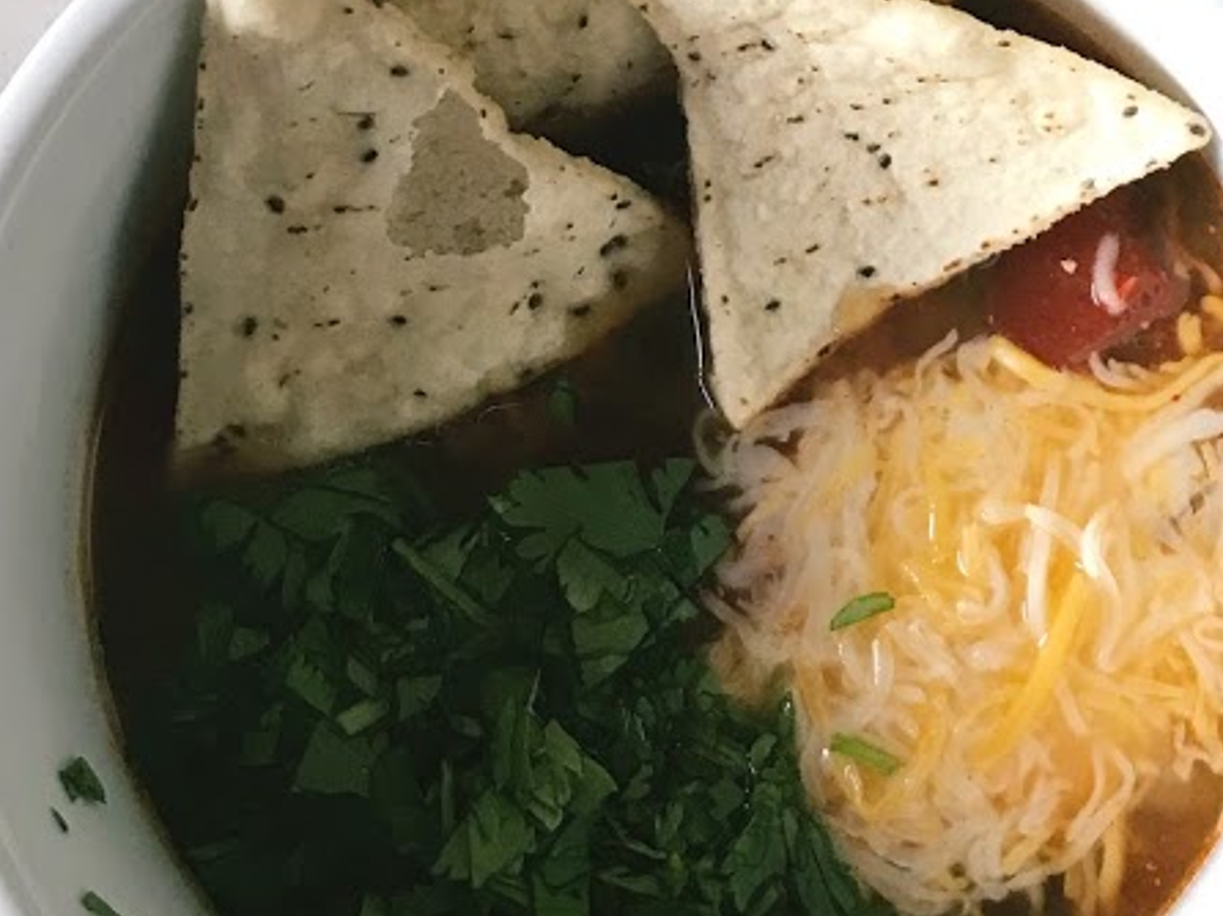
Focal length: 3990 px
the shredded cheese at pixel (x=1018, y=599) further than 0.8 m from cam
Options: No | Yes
No

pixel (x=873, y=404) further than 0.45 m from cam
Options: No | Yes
No

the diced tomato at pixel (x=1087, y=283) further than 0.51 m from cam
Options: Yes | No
No

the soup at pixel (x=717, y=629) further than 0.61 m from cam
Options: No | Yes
No

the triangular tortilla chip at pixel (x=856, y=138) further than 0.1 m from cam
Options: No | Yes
Yes

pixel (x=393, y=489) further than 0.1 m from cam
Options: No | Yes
Yes

